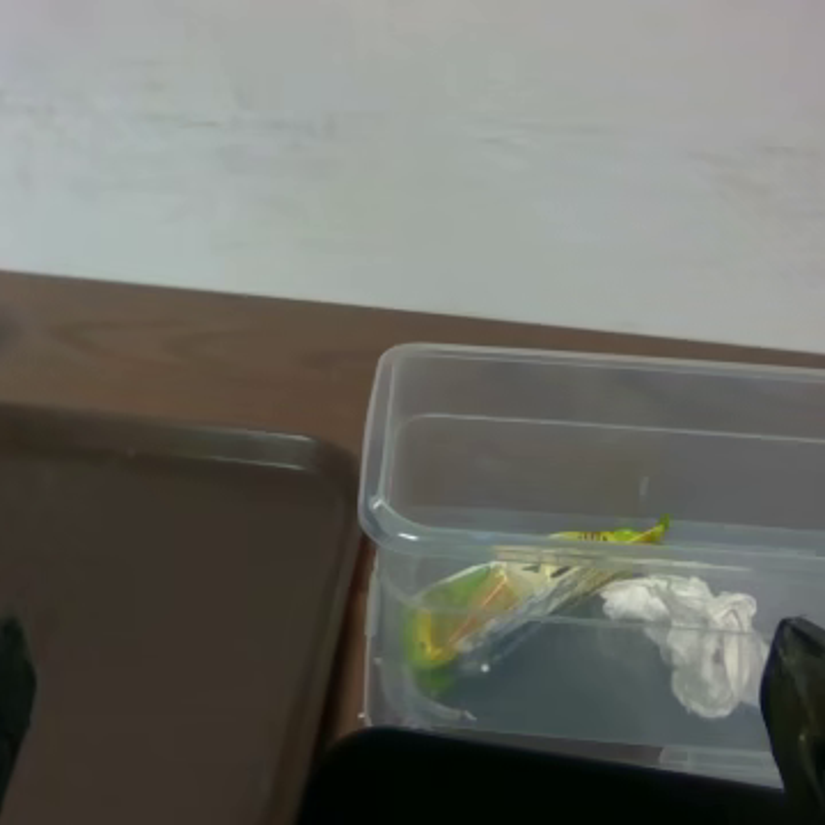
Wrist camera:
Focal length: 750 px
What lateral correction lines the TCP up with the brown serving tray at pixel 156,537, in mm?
Left: 116 mm.

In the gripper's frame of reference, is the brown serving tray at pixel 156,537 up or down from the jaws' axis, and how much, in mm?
Down: 139 mm.

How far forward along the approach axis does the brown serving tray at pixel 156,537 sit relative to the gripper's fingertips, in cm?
~23.5 cm.

